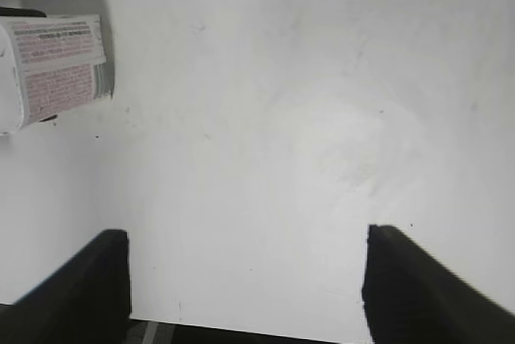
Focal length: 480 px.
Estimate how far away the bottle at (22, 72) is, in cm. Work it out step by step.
Real size: about 5.3 cm
Edges: (22, 17), (22, 128)
Size in the image = 128 - 17 = 111 px
Distance from the camera = focal length * real size / size in the image = 480 * 5.3 / 111 = 22.9 cm
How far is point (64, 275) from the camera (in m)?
0.09
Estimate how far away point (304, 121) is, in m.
0.29
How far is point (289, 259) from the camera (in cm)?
32.1
